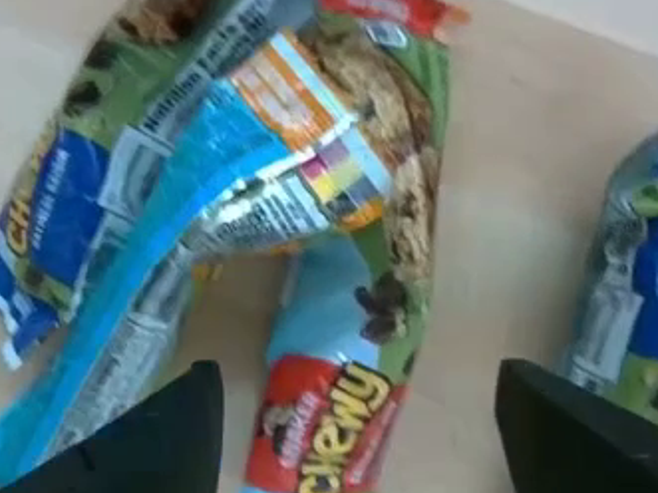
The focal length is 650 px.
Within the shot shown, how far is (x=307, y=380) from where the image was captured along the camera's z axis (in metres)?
0.136

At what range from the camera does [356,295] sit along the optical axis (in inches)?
5.32

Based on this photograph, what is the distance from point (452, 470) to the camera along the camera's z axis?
0.522 ft

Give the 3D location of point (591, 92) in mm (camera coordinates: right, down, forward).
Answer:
(60, -35, 152)

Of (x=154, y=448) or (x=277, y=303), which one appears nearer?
(x=154, y=448)

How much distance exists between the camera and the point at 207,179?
12.5 cm

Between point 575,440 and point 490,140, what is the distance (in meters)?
0.087

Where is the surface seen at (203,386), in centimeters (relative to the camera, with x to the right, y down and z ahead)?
(-1.8, 2.0, 9.1)

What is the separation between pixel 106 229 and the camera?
13.4 centimetres

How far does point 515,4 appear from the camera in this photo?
15.1 cm

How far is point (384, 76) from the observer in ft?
0.437

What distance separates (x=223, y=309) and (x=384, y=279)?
46mm

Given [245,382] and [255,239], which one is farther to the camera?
[245,382]

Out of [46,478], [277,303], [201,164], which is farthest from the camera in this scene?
[277,303]

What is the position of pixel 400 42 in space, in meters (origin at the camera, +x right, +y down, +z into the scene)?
(0.015, -0.042, 0.138)

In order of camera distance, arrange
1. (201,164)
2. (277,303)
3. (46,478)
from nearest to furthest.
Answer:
(46,478)
(201,164)
(277,303)

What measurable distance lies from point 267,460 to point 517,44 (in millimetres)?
109

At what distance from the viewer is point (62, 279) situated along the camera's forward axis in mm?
136

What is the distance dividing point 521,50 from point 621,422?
0.318ft

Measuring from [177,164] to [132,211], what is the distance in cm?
1.6

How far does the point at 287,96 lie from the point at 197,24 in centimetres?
2.5

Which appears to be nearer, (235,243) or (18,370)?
(235,243)

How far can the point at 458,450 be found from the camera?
0.521 feet
